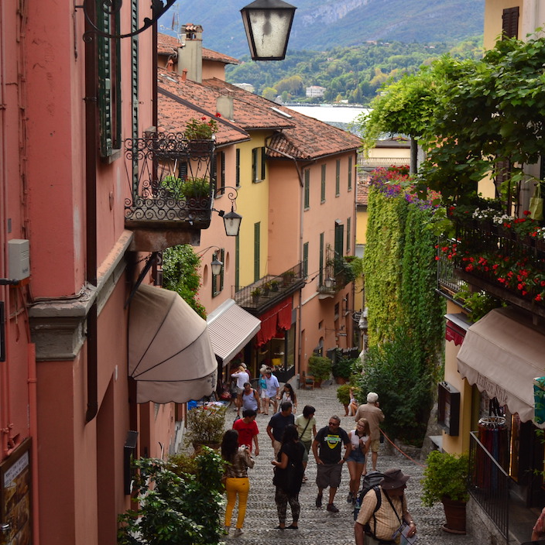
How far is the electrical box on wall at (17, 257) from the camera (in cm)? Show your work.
Edge pixels: (18, 238), (19, 280)
Real span ≈ 24.2 cm
Span in pixels = sqrt((19 - 18)^2 + (280 - 238)^2) = 42 px
Focal length ≈ 1000 px
Depth = focal length * real span / span in pixels = 1000 * 24.2 / 42 = 576.2 cm
